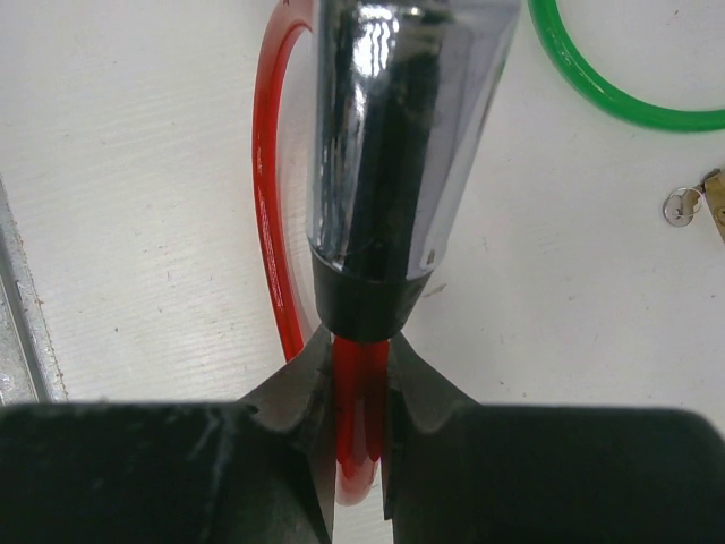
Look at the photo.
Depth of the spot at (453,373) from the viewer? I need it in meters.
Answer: roughly 0.269 m
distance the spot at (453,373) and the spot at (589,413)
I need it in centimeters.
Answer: roughly 24.3 cm
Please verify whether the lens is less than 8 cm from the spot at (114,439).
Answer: yes
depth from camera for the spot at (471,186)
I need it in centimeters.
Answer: roughly 26.3 cm
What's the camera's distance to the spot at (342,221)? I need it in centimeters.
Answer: roughly 7.0 cm
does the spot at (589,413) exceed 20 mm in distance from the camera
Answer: yes
